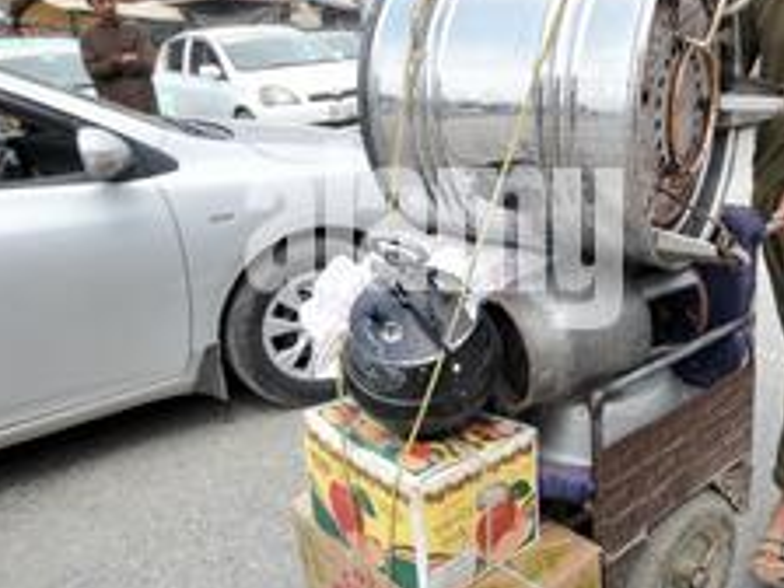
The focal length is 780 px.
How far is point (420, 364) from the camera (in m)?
1.483
